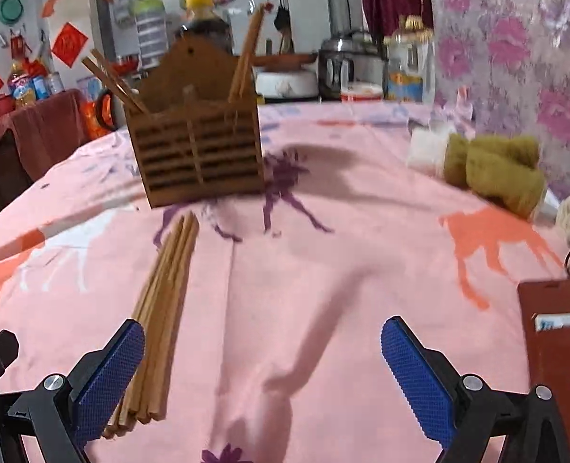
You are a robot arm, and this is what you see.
Compare the depth of point (x=334, y=69) and point (x=31, y=162). Which is farther? Answer in JSON. Answer: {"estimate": "point (x=31, y=162)"}
Compute the depth of point (x=417, y=262) in camera coordinates. I need it in centimeters. A rough figure will do. Answer in JSON. Answer: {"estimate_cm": 22}
Judging from the image, how far is point (x=458, y=361) from point (x=334, y=69) in centimeters? A rough figure will do. Answer in JSON. Answer: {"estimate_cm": 95}
How much distance separates the camera from point (x=414, y=444) in centimeters? A rough figure will do. Answer in JSON. Answer: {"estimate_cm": 11}
what is distance of point (x=458, y=361) to the camera
I need it in centimeters. A rough figure will do. Answer in JSON. Answer: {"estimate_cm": 14}
How far into the scene is point (x=280, y=22), counting from the camera in centimeters? A rough figure will do. Answer in JSON. Answer: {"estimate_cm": 195}
Is point (x=115, y=154) at less than 40 cm from the camera? Answer in JSON. Answer: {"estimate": false}
Point (x=417, y=262) is how far from point (x=280, y=22) in centimeters? A rough figure will do. Answer in JSON. Answer: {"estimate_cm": 245}
